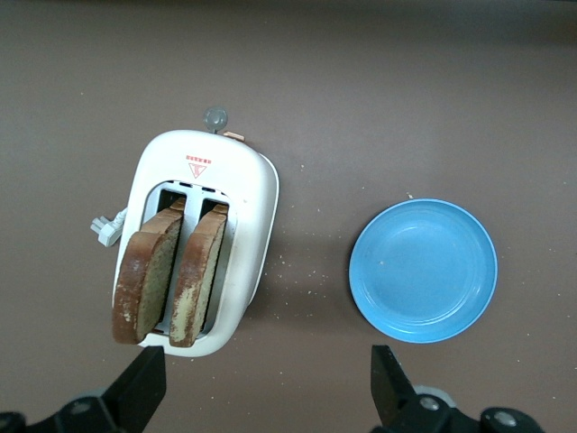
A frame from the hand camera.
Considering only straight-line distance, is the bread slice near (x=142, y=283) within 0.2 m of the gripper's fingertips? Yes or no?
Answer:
Yes
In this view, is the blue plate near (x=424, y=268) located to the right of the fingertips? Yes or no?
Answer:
Yes
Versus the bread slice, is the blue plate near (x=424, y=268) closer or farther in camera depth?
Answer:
farther
